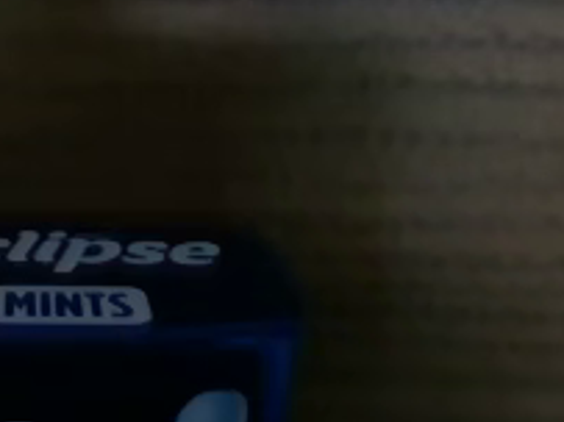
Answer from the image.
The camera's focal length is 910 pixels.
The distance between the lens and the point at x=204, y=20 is 84 mm.
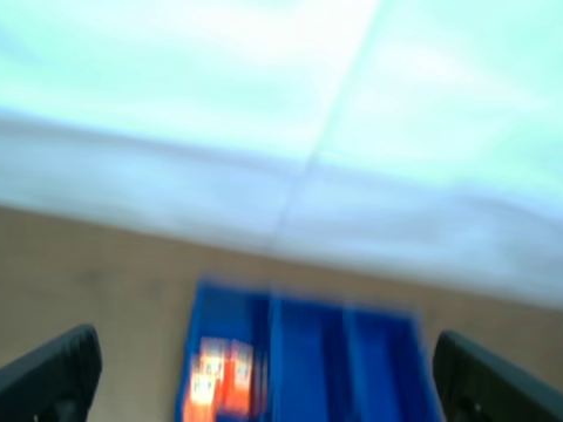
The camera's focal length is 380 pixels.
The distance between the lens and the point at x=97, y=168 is 490 mm.
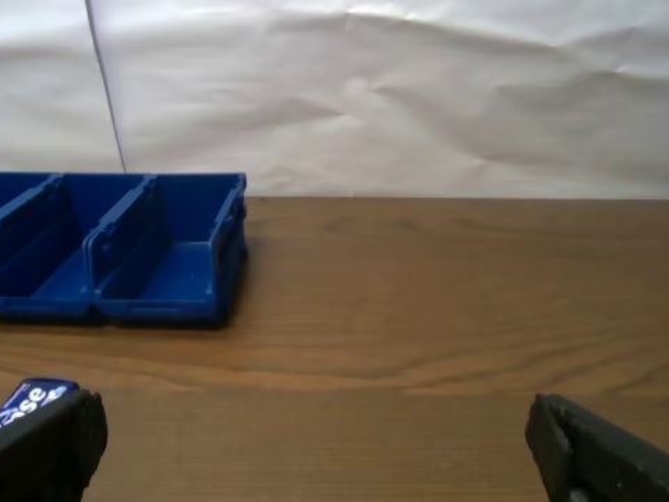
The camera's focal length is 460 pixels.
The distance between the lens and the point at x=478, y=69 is 530 mm.
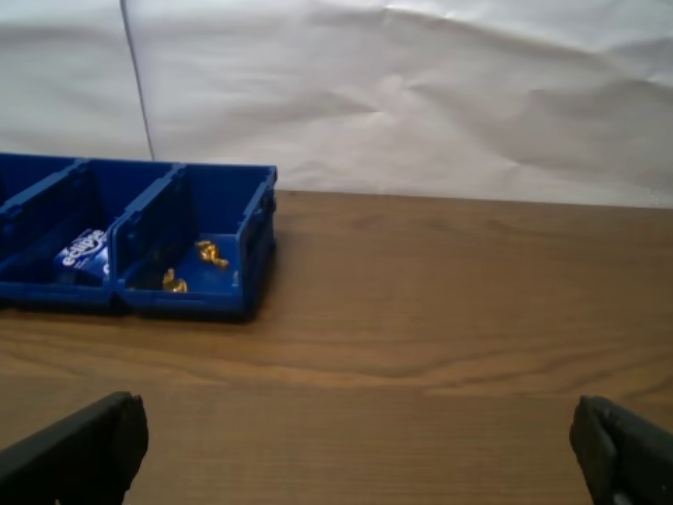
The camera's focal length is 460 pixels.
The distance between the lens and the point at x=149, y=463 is 273 mm.
